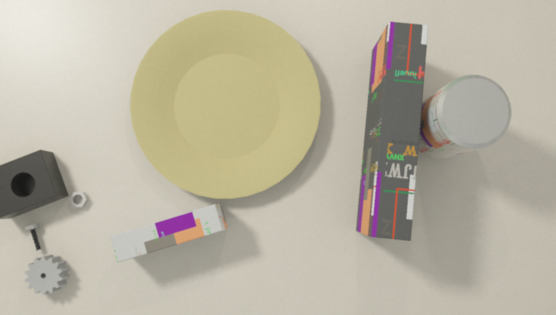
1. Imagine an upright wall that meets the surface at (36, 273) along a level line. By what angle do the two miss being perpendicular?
0°
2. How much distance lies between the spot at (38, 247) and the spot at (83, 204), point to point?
6.5 cm
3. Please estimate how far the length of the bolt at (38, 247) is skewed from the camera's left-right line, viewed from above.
72°
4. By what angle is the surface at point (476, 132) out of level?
0°
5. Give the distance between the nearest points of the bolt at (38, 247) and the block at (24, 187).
1.6 cm
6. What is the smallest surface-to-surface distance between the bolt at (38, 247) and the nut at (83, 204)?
4.2 cm
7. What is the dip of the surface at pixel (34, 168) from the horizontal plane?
0°
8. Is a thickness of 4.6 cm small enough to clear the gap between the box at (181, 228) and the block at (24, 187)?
yes
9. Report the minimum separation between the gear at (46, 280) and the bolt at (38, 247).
0.8 cm
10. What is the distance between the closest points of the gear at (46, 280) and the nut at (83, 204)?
5.5 cm
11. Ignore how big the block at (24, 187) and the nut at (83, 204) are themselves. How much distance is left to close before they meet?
0.5 cm
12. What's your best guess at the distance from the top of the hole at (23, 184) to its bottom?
2.2 cm
